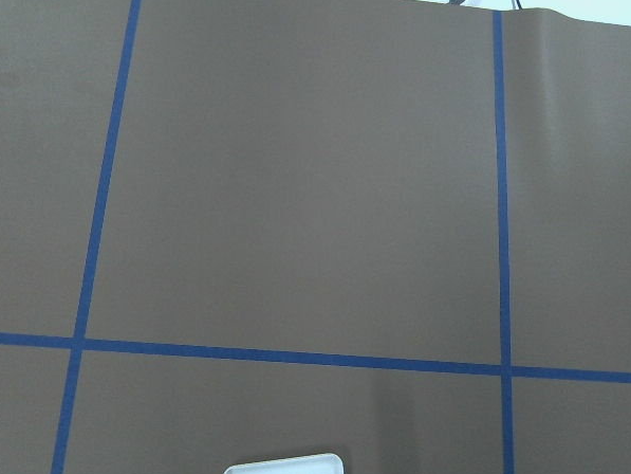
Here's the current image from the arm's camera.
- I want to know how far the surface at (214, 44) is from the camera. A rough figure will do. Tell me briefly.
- The estimated depth of the surface at (214, 44) from the camera is 52 cm.
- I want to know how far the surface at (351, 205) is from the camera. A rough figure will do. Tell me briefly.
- The estimated depth of the surface at (351, 205) from the camera is 49 cm.
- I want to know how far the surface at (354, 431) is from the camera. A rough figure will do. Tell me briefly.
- The estimated depth of the surface at (354, 431) from the camera is 45 cm.
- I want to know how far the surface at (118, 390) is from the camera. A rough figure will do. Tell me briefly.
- The estimated depth of the surface at (118, 390) from the camera is 44 cm.
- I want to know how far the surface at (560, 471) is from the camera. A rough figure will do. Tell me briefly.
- The estimated depth of the surface at (560, 471) from the camera is 45 cm.
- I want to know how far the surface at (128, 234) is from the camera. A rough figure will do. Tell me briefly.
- The estimated depth of the surface at (128, 234) from the camera is 47 cm.
